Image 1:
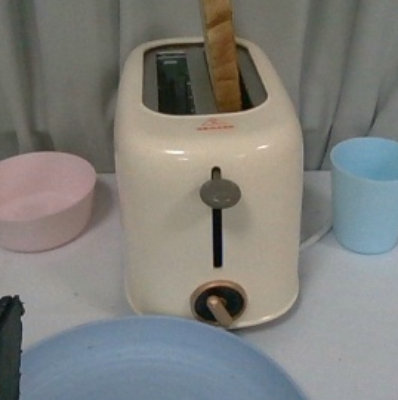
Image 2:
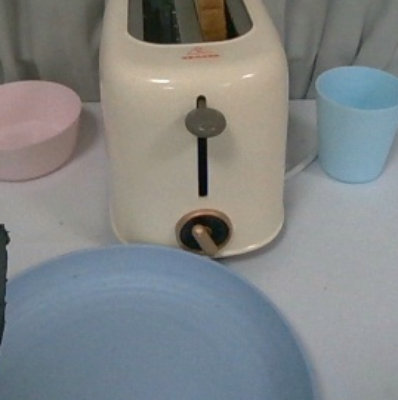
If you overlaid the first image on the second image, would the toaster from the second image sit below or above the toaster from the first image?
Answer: above
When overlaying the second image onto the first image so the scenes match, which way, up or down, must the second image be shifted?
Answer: down
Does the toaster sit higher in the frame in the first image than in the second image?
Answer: no
